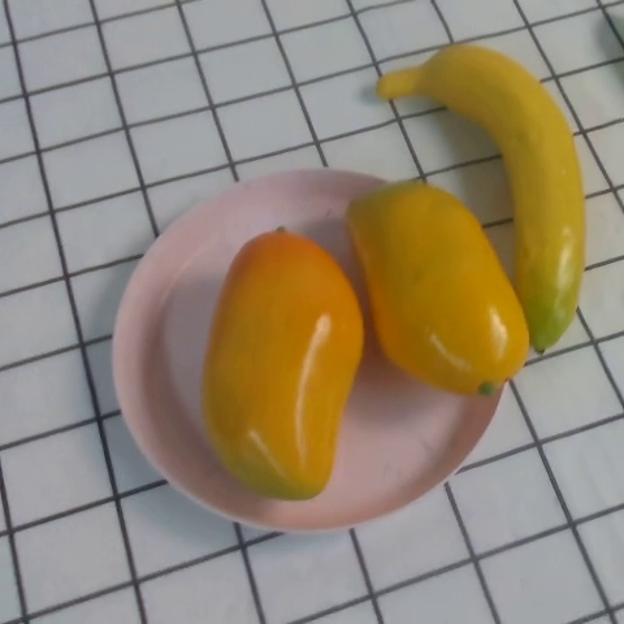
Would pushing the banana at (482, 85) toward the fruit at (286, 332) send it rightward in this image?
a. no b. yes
a
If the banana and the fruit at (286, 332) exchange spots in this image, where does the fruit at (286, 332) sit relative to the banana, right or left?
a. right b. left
a
